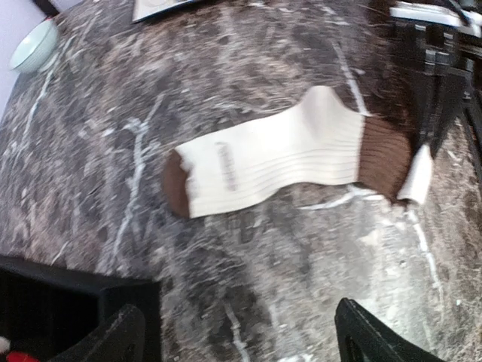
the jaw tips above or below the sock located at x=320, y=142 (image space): below
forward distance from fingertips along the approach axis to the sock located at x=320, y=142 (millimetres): 145
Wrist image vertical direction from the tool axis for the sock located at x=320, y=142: up
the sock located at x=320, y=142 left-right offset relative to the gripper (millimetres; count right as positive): 70
